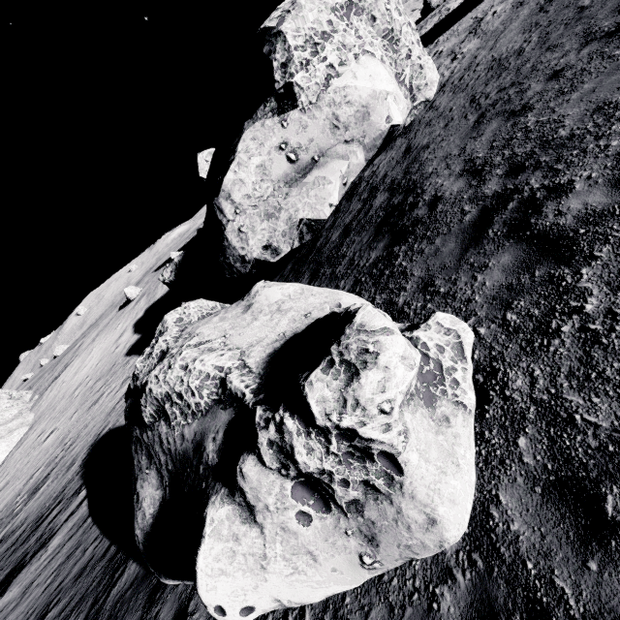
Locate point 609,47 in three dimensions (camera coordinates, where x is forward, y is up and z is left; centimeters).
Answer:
(644, 544, -623)

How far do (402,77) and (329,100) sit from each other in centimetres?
415

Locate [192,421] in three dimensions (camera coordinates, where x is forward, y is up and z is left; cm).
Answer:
(393, -142, 149)

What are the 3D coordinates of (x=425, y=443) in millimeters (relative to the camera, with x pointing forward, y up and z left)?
(2355, -1012, -880)

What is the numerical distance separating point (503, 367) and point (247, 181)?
43.3 ft

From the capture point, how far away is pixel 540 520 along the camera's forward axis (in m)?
2.24

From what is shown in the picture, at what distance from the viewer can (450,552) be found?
251 cm

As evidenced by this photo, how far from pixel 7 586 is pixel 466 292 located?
19808 mm

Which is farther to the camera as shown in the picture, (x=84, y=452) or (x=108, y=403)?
(x=108, y=403)

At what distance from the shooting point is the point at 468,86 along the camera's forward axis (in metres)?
12.6

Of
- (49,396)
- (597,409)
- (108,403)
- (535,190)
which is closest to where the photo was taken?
(597,409)

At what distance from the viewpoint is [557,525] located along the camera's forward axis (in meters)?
2.16

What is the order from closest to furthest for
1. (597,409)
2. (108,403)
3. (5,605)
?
(597,409) → (5,605) → (108,403)

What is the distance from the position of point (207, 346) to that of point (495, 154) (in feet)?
24.3

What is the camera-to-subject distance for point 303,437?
2357 mm

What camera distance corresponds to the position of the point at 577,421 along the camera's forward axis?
2.49 m

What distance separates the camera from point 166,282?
20.5 metres

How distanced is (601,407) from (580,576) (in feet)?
3.94

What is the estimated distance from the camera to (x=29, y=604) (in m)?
9.61

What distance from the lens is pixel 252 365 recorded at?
382 cm

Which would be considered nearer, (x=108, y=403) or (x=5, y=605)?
(x=5, y=605)

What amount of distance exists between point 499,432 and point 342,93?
45.4 feet

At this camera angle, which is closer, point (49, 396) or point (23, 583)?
point (23, 583)
